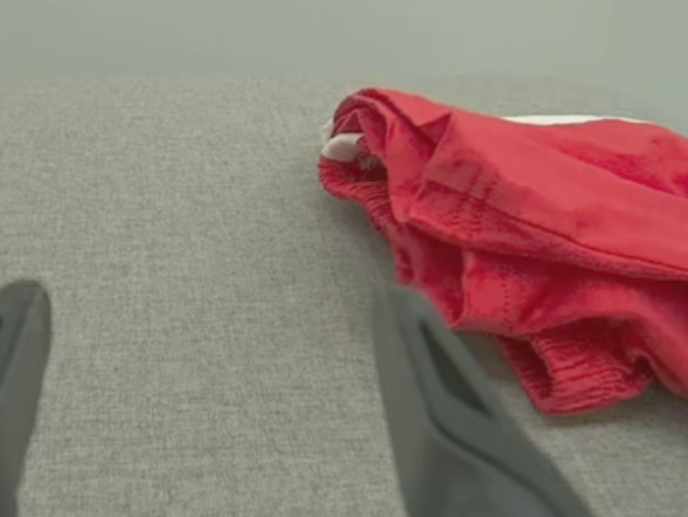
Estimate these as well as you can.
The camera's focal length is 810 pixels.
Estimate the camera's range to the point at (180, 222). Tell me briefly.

About 0.290 meters.

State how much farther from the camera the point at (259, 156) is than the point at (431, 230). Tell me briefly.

Approximately 0.117 meters.

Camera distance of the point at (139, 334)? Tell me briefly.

0.240 meters from the camera.

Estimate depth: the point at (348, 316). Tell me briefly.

Approximately 0.263 meters.

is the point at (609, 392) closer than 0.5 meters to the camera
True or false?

true

